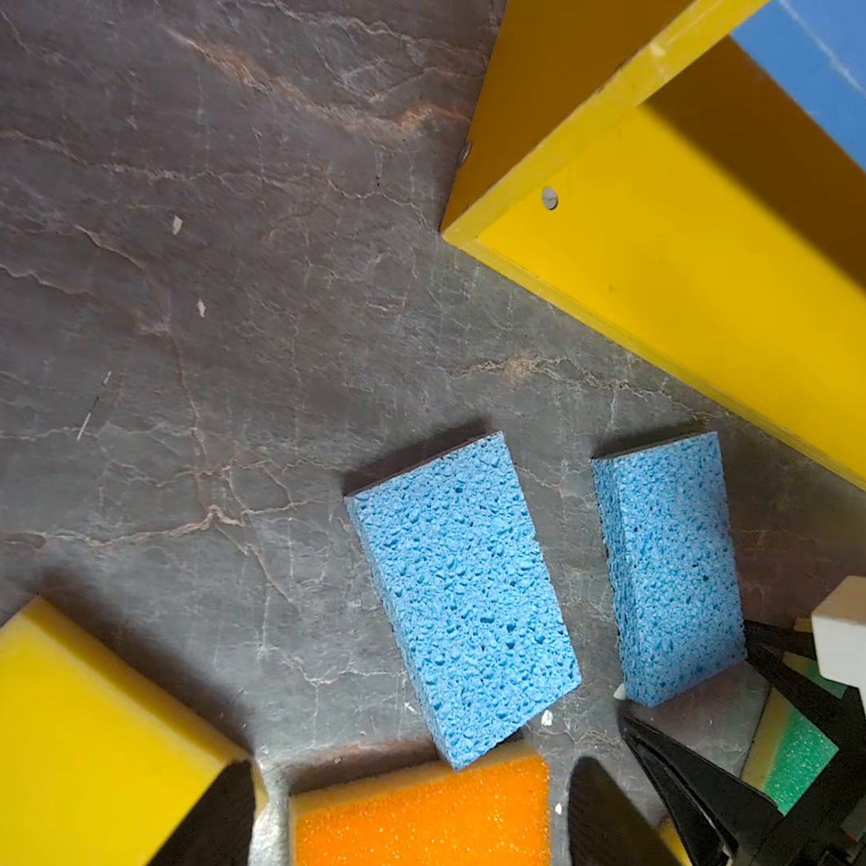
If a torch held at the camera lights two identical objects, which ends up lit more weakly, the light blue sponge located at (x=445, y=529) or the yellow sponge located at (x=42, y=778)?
the light blue sponge
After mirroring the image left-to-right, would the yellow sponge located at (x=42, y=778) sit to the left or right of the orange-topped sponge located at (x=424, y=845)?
right
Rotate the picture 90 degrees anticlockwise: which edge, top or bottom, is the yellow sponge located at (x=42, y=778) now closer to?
bottom
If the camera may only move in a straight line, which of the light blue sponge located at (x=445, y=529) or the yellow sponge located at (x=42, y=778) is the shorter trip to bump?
the yellow sponge
